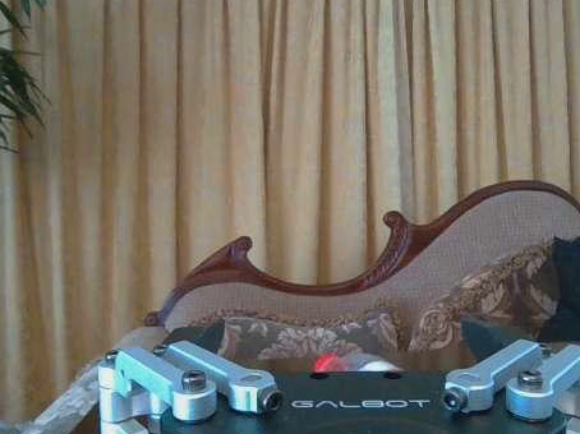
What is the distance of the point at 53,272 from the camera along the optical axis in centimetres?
225.6

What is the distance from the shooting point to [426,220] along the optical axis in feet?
7.95

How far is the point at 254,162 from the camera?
91.02 inches

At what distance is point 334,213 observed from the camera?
2.39 metres

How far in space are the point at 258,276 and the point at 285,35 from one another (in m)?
1.20

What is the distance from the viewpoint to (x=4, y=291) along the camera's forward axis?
2260 mm

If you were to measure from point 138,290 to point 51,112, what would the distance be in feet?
2.88

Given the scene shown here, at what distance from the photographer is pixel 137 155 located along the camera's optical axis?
2315 mm

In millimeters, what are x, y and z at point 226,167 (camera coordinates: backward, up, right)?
(-2358, 229, -290)

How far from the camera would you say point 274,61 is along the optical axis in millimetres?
2353

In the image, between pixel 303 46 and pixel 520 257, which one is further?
pixel 303 46

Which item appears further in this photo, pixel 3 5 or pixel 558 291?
pixel 3 5

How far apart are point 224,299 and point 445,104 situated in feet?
4.73

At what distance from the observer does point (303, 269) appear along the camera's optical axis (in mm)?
2374

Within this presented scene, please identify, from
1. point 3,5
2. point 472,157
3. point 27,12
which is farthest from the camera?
point 472,157

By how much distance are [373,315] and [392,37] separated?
4.532ft

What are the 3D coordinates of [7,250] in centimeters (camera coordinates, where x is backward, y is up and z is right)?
(-226.0, -14.7, -123.1)
